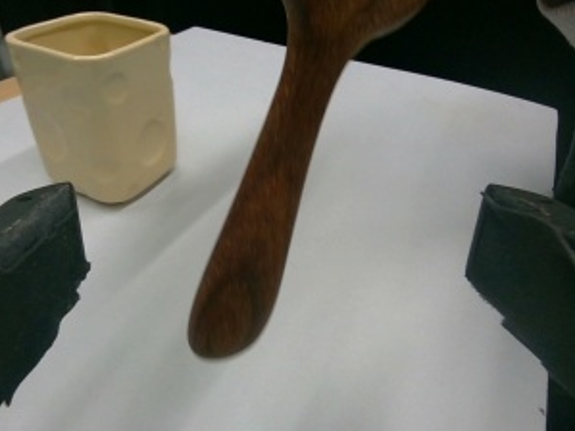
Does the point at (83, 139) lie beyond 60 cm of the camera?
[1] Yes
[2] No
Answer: 2
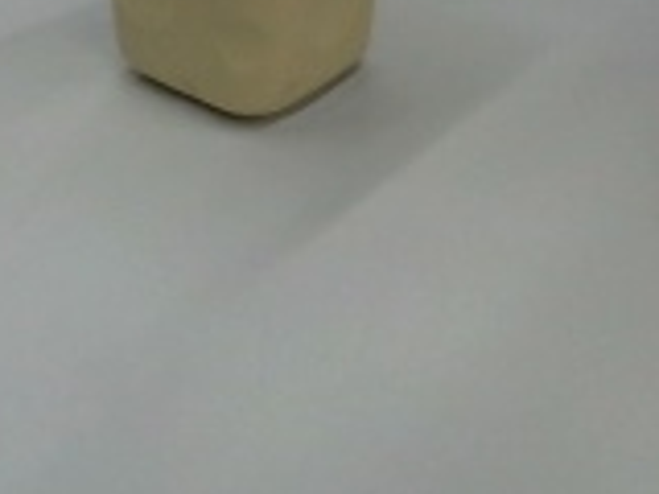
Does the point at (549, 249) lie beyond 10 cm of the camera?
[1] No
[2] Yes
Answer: 2
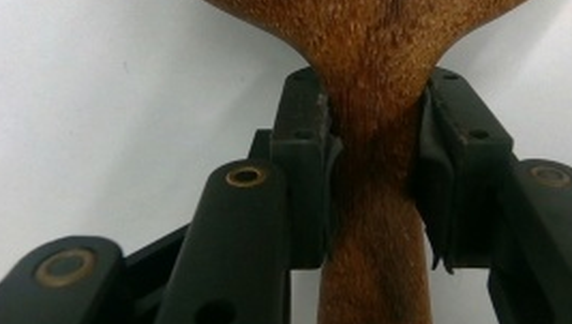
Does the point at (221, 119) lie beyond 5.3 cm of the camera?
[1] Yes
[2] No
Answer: 1
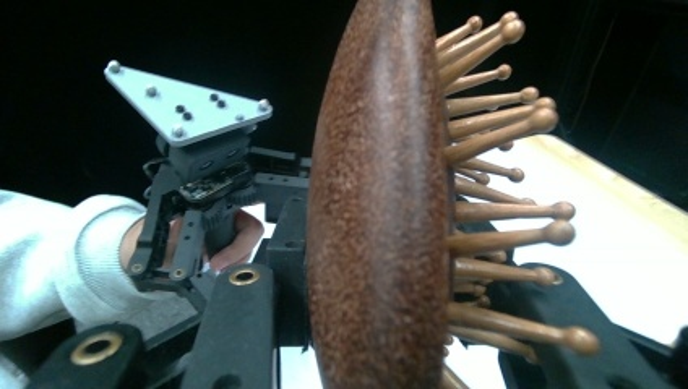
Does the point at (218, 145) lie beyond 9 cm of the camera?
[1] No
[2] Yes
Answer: 2
